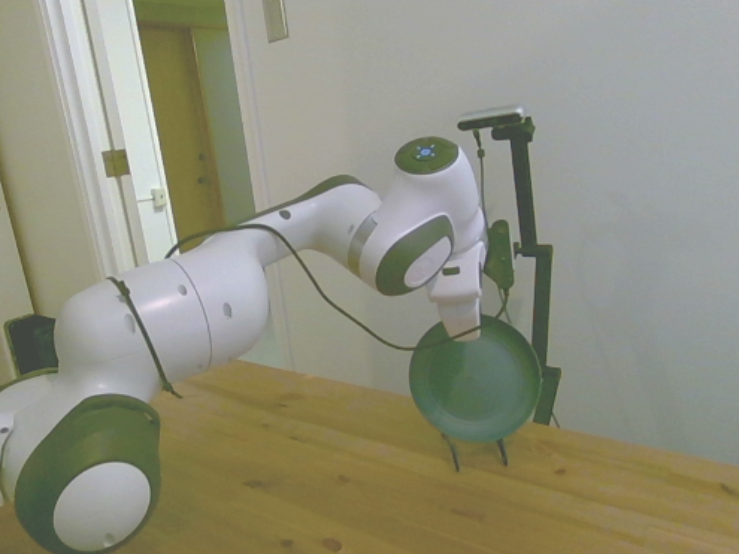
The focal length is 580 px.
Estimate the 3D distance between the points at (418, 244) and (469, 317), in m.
0.154
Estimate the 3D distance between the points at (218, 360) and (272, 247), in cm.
18.0
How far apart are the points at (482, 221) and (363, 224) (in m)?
0.159
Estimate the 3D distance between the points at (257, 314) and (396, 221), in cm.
19.8
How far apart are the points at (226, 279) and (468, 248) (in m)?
0.331
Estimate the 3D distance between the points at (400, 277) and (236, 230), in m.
0.182
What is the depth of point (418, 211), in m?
0.619
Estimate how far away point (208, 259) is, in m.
0.513
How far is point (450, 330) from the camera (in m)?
0.744
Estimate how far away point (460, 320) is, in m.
0.724
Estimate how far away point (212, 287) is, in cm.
49.3
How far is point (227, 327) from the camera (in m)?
0.497
